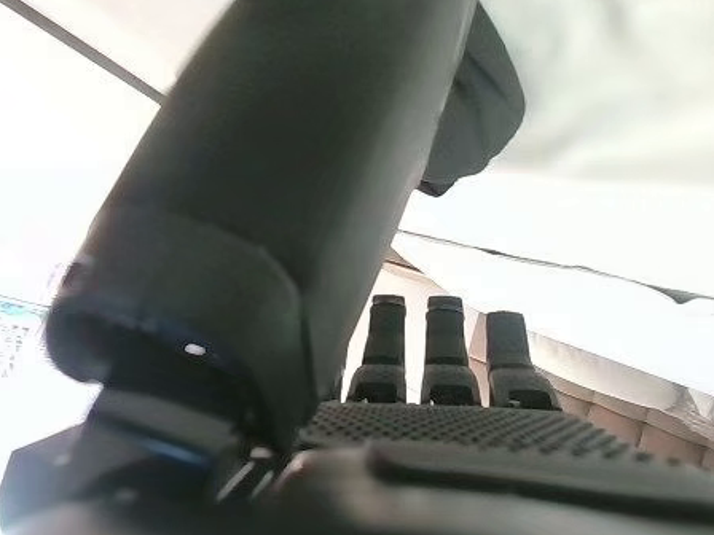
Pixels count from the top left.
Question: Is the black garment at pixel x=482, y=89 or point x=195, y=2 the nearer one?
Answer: the black garment at pixel x=482, y=89

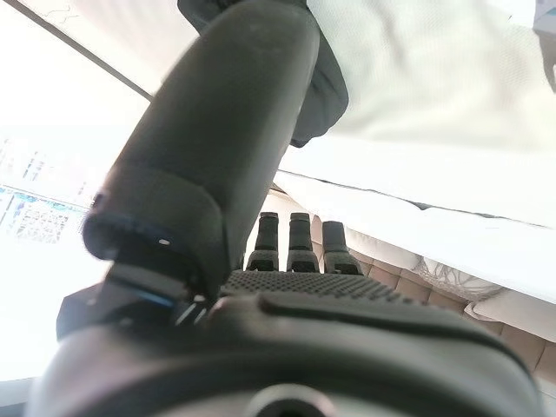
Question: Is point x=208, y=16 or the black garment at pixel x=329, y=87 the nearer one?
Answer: point x=208, y=16

